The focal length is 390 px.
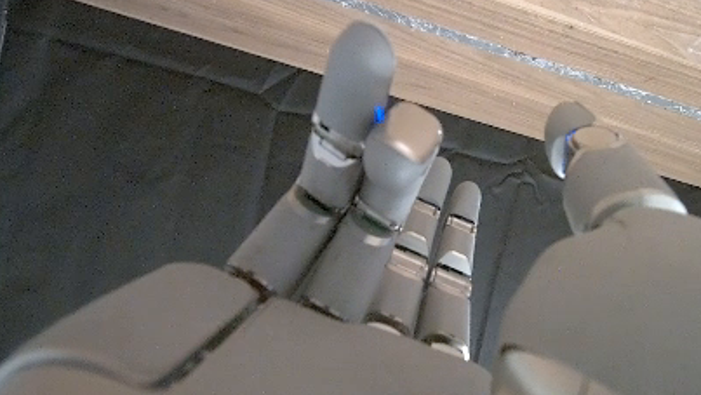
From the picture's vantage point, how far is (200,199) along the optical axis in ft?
1.994

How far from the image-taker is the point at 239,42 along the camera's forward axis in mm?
559

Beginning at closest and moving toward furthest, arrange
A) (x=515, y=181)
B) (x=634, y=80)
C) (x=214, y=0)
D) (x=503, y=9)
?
(x=503, y=9)
(x=634, y=80)
(x=214, y=0)
(x=515, y=181)

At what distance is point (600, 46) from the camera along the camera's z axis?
282 mm

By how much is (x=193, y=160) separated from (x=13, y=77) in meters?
0.256

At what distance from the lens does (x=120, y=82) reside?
0.617 m

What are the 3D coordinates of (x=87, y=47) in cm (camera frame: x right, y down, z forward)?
(-34.8, -18.5, 62.0)

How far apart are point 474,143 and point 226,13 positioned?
36.4cm

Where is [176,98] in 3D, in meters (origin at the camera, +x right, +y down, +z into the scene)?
(-0.235, -0.125, 0.611)

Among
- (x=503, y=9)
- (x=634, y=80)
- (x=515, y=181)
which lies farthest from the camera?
(x=515, y=181)

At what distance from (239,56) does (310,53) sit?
0.136 meters

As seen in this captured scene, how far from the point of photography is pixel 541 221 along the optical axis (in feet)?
1.963

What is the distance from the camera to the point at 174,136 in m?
0.612

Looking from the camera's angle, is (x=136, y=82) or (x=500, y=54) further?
(x=136, y=82)

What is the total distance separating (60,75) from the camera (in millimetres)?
628

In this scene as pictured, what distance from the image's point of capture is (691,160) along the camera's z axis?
1.535 ft

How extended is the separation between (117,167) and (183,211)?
0.340 ft

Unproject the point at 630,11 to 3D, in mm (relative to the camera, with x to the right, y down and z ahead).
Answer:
(182, -112, 234)

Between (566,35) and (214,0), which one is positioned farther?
(214,0)

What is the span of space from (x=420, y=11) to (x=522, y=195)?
37.8 cm

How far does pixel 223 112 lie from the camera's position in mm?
607

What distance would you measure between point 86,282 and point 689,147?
2.710ft

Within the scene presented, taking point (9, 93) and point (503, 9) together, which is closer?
point (503, 9)
